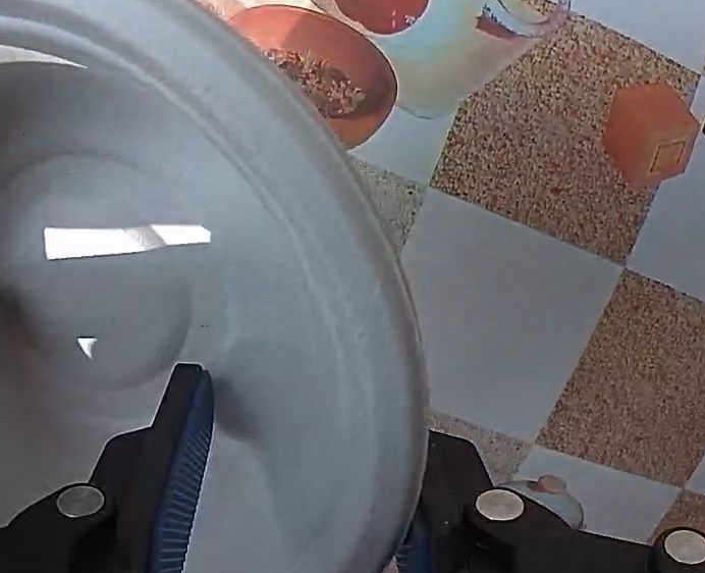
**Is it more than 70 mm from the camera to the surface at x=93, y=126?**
Yes

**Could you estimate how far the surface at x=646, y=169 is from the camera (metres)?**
0.199 m

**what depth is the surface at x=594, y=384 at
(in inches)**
8.8 in

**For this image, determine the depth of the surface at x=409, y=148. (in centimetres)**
20.3 cm

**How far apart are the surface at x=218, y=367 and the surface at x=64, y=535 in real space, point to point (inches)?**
2.3 in

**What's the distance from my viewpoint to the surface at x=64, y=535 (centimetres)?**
6.8 cm

